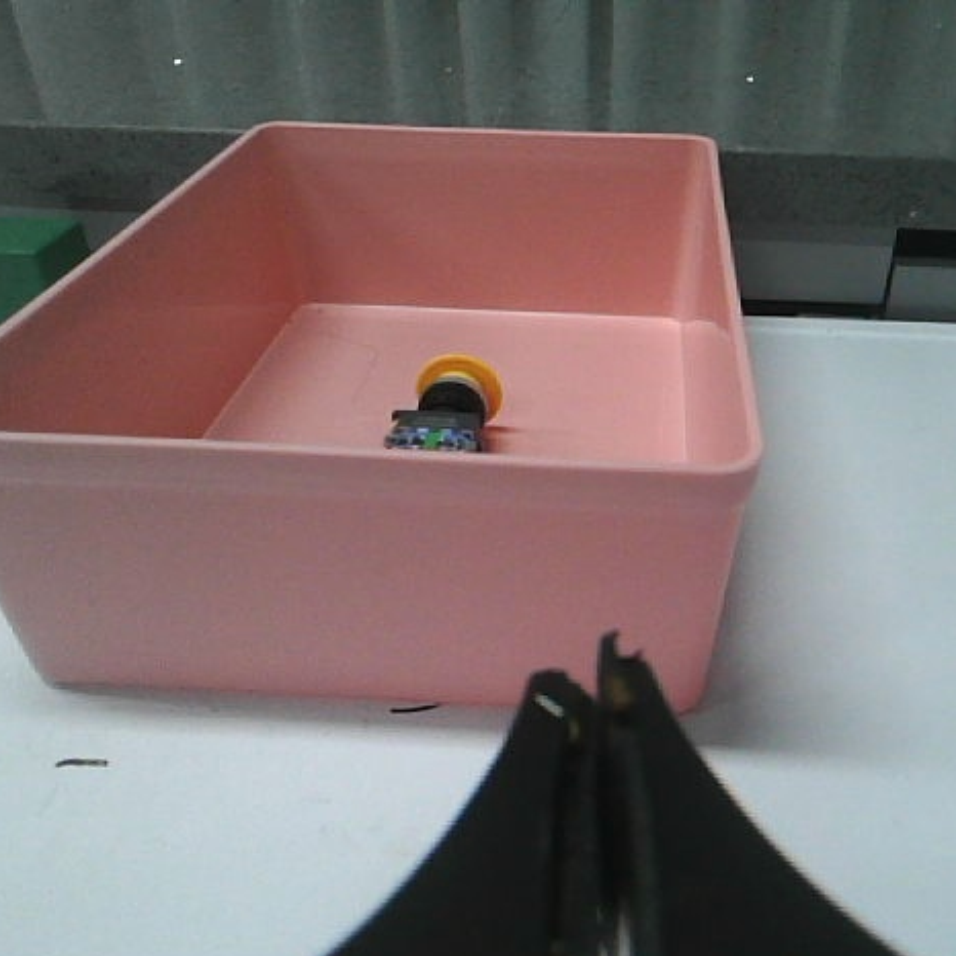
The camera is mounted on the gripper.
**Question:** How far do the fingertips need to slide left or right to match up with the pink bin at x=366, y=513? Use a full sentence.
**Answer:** The TCP must translate sideways to align with the pink bin at x=366, y=513, by 6.1 centimetres left.

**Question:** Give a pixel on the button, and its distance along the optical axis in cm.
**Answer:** x=446, y=407, 42.8 centimetres

